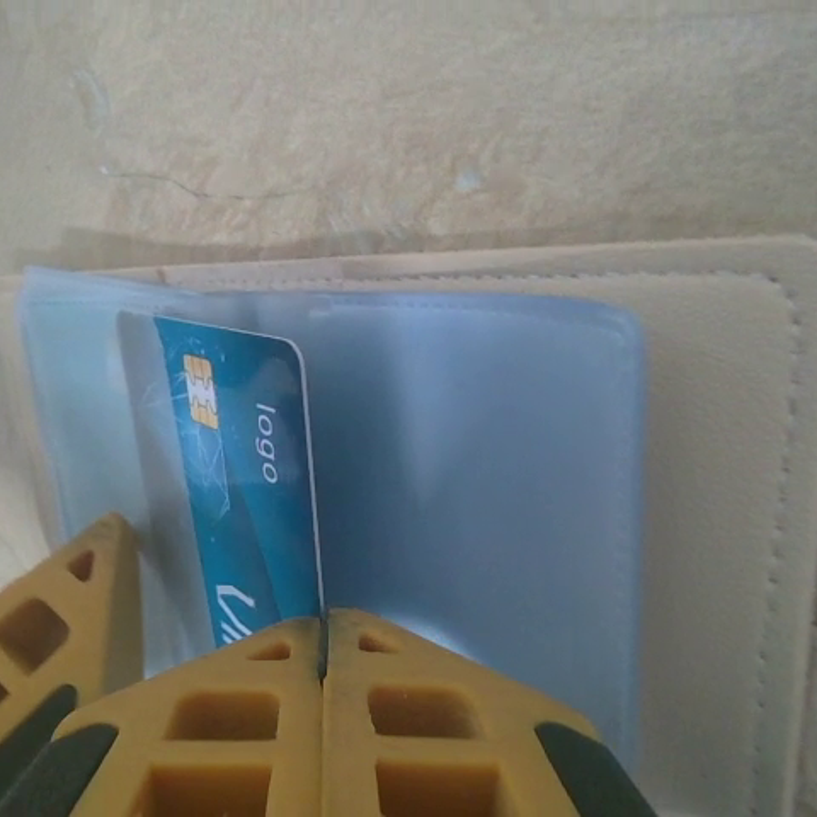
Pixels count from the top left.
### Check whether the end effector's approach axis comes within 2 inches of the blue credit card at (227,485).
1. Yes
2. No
1.

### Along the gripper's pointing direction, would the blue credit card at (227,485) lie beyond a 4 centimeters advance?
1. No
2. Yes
1.

